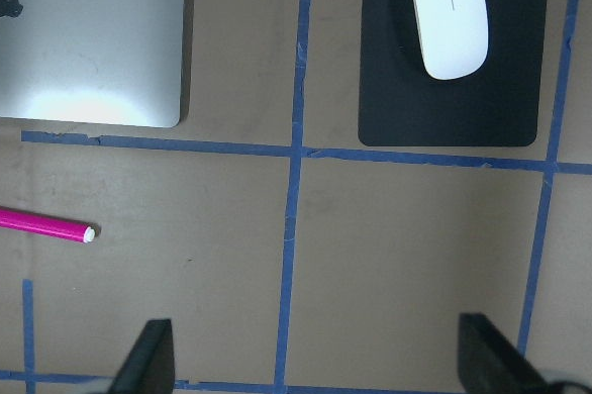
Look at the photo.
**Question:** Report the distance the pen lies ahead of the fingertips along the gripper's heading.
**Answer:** approximately 0.267 m

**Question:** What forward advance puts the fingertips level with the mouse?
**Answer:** approximately 0.251 m

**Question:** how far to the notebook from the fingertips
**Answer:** approximately 0.356 m

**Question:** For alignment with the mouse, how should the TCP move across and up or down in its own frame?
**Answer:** 0.130 m to the right / 0.154 m up

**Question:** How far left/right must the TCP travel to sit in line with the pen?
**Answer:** 0.241 m to the left

